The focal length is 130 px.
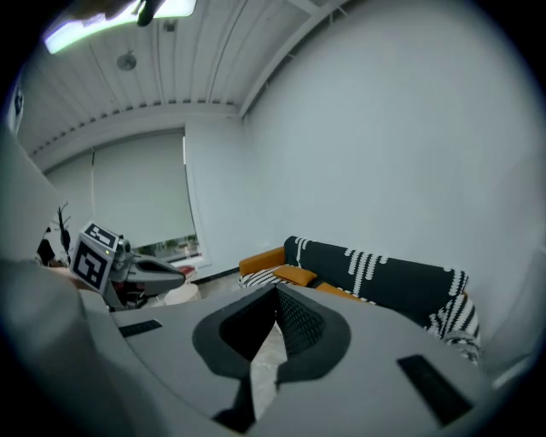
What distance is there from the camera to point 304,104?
93.5 centimetres

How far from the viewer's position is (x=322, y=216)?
3.441 feet

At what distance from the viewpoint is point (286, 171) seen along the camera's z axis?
1330mm

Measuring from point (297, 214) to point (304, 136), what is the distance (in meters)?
0.758

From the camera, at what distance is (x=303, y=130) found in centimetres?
102.4

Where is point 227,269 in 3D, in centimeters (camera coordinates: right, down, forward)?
(-76.8, 77.2, 185.5)

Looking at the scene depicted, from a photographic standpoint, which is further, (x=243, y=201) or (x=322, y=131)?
(x=243, y=201)

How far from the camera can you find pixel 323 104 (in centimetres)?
78.7

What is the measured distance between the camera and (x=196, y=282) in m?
1.636

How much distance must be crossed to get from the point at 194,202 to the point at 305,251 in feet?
5.243

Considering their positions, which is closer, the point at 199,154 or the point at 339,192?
the point at 339,192

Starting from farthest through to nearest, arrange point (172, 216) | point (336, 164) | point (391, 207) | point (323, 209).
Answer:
point (172, 216) → point (323, 209) → point (336, 164) → point (391, 207)

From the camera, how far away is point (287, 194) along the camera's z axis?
4.554ft

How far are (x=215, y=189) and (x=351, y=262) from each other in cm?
185.4

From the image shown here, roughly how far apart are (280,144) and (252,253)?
63.67 inches

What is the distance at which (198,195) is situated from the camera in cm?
164.5

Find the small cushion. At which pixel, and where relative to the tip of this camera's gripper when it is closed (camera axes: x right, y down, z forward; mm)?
(293,276), offset (139, 386, 841)

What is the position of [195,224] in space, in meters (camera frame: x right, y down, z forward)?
(-1.146, 0.076, 1.645)
